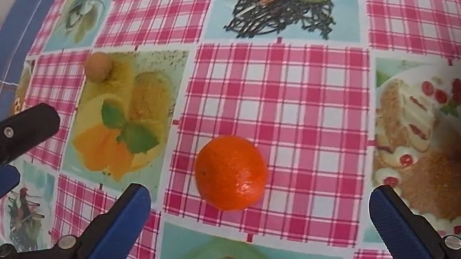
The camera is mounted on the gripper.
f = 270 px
<question>How wide is the orange fruit located at (230, 167) where the fingers would close on it, in mm?</question>
<answer>37</answer>
<question>Where along the depth axis is the orange fruit located at (230, 167), counting from the camera, in mm?</question>
<answer>125</answer>
